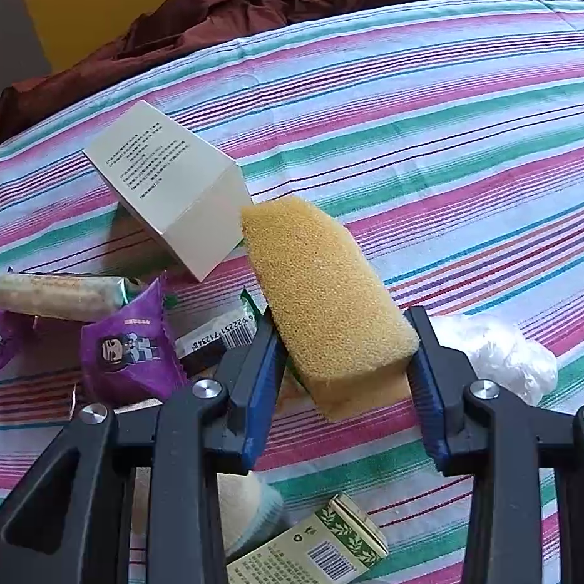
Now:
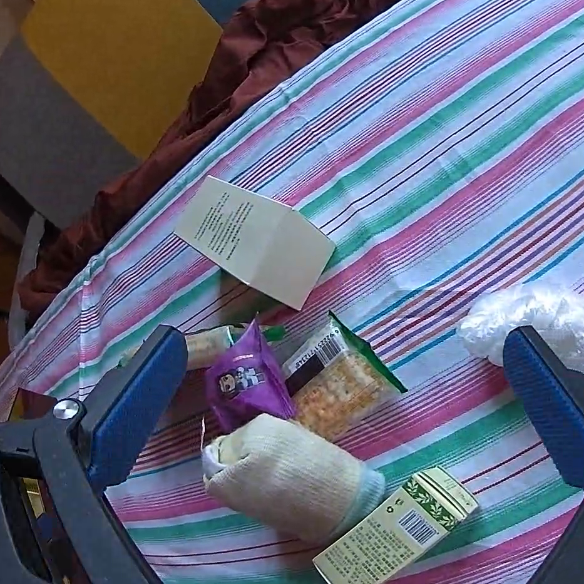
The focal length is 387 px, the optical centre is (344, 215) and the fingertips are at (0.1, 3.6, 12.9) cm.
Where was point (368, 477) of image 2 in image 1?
[268, 495]
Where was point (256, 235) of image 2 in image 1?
[184, 179]
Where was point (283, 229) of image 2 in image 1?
[219, 182]
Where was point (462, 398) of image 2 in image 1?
[381, 421]
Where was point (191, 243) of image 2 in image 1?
[101, 169]
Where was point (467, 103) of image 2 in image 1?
[434, 122]
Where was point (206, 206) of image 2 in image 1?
[130, 131]
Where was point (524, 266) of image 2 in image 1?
[464, 297]
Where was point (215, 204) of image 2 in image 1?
[142, 132]
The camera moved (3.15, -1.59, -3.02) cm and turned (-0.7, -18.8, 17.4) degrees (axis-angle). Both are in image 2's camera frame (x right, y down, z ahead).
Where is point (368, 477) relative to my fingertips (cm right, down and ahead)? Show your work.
Same point in image 1: (268, 495)
Lens distortion: large, but it mostly cancels out here
Corrected for the turn = (268, 495) rotated by (0.7, 18.8, -17.4) degrees = (483, 486)
Parallax in x = 483 − 368 = 115 px
Pixels from centre = 483 − 344 = 139 px
Depth = (focal length × move right − pixels from centre × move ahead) ÷ parallax = (387 × 3.15 − 139 × (-3.02)) ÷ 115 = (1219.05 − (-419.78)) ÷ 115 = 1638.83 ÷ 115 = 14.3 cm
Right of the camera ≈ 1.1 cm
Down from the camera ≈ 11.6 cm
From the fingertips = (right, down, depth) − fingertips = (1.1, 11.6, 14.3) − (0.1, 3.6, 12.9) = (1.0, 8.0, 1.4) cm
Would the fingertips close on that exact spot? no
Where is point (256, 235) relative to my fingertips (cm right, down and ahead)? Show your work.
Same point in image 1: (184, 179)
Lens distortion: too large to triangulate
Depth ≈ 21.8 cm
Right of the camera = (x − centre x) × depth ÷ focal length = (256 − 344) × 21.8 ÷ 387 = -5.0 cm
Down from the camera = (y − centre y) × depth ÷ focal length = (235 − 215) × 21.8 ÷ 387 = 1.1 cm
From the fingertips = (right, down, depth) − fingertips = (-5.0, 1.1, 21.8) − (0.1, 3.6, 12.9) = (-5.1, -2.5, 8.9) cm
Would the fingertips close on that exact spot? no
